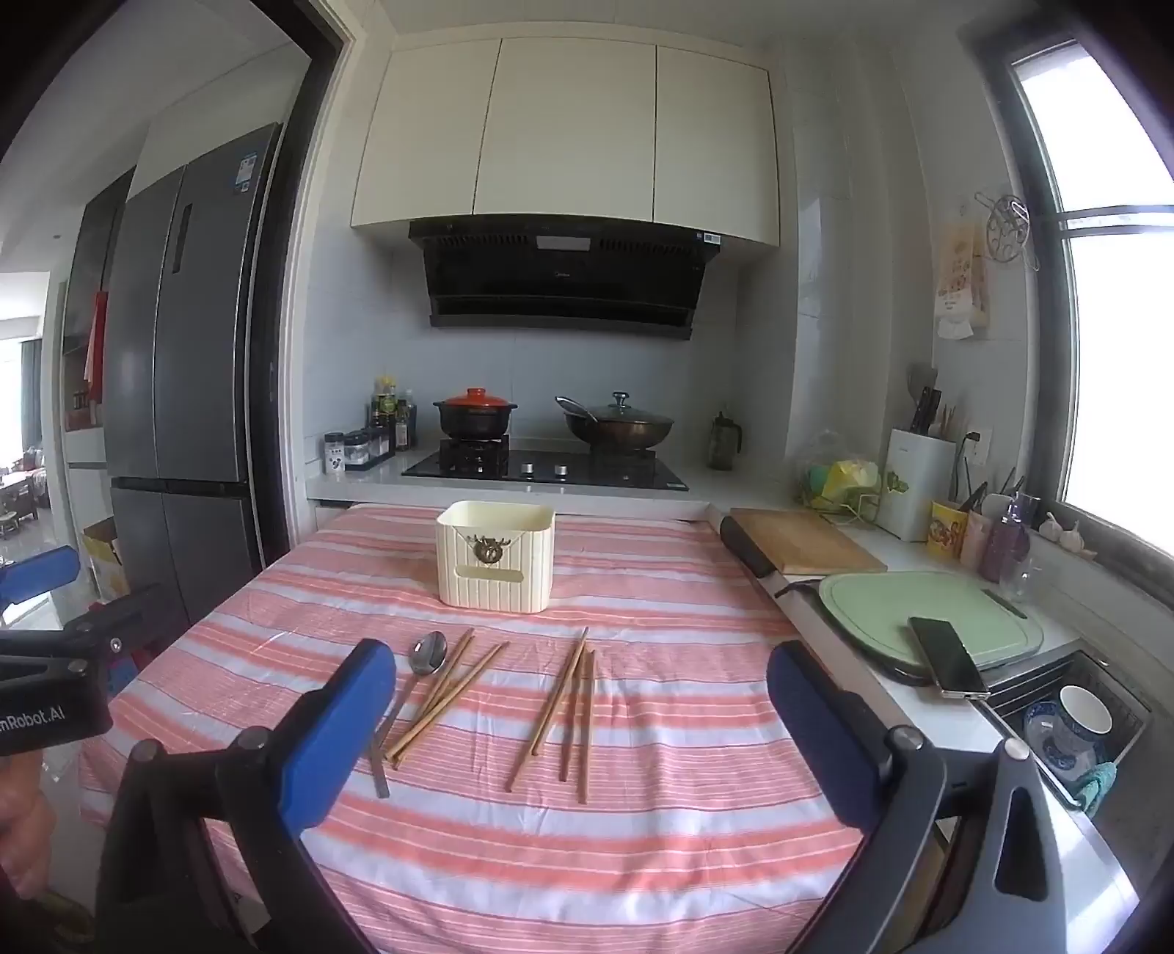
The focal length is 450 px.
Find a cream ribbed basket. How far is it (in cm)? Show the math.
Pixel: (495, 551)
Opposite edges: (437, 554), (552, 559)
Span in the image = sqrt((552 - 437)^2 + (559 - 554)^2) = 115 px
True span ≈ 16.3 cm
Depth = focal length * true span / span in the image = 450 * 16.3 / 115 = 63.8 cm
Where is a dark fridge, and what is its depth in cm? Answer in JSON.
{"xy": [197, 494], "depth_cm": 97.2}
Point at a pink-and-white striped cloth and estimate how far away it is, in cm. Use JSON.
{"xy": [706, 839], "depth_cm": 27.8}
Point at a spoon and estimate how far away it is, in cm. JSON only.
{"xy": [425, 657], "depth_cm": 48.6}
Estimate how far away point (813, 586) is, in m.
0.58
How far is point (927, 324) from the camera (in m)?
0.85
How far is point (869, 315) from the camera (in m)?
0.94
